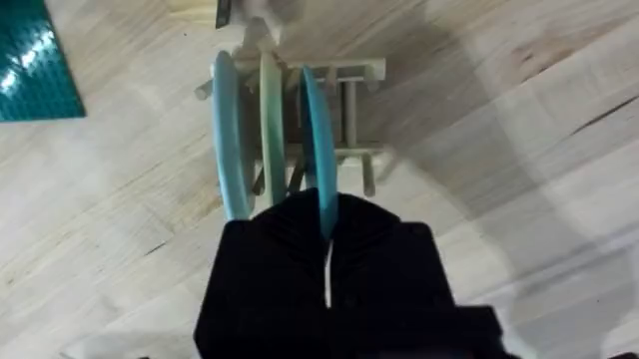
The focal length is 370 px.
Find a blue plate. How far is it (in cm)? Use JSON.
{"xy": [229, 140], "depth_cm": 19.9}
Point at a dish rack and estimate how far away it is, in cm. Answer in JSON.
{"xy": [351, 100], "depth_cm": 27.5}
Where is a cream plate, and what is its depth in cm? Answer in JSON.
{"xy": [270, 119], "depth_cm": 19.9}
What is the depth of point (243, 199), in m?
0.20
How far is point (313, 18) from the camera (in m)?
0.26
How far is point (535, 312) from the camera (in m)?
0.37
